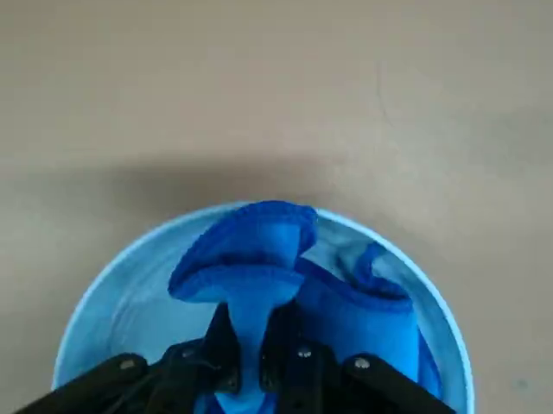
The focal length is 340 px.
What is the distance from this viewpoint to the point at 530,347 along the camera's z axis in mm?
180

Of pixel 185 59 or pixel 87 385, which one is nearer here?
pixel 87 385

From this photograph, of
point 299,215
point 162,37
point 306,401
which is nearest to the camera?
point 306,401

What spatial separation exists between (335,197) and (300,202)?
1.9 cm

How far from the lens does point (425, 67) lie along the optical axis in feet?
0.553

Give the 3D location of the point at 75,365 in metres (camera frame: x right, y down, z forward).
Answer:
(-0.098, 0.075, 0.160)

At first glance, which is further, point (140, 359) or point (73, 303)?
point (73, 303)

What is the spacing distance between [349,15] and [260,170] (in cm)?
9.0

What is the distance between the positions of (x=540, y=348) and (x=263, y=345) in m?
0.163

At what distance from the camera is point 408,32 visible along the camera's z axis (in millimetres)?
167

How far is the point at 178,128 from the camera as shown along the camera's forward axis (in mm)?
171

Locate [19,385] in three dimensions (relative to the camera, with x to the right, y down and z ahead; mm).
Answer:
(-141, 95, 180)

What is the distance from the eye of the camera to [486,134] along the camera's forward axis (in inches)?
6.74

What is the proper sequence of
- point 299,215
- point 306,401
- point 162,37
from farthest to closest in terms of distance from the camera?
1. point 162,37
2. point 299,215
3. point 306,401

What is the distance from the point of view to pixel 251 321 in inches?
4.81

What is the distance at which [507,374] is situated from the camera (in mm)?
181

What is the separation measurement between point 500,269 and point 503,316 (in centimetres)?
2.6

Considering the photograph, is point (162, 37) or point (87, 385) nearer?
point (87, 385)

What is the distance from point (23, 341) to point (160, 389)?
0.145 meters

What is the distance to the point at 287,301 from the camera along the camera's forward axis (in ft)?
0.435

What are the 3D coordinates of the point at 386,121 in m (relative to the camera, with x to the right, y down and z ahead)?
(0.055, -0.046, 0.171)

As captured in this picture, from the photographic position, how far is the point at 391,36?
6.60 inches
